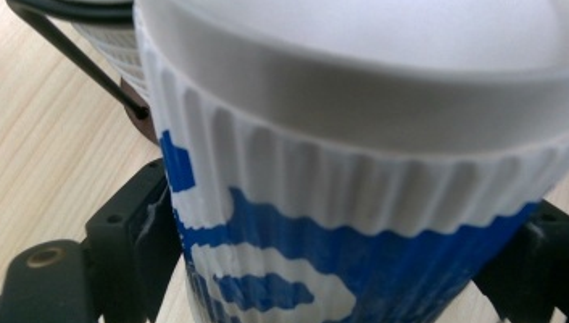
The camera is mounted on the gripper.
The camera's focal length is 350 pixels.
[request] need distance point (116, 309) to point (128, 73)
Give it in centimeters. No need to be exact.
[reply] 11 centimetres
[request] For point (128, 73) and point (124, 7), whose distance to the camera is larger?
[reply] Point (128, 73)
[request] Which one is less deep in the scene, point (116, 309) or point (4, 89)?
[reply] Point (116, 309)
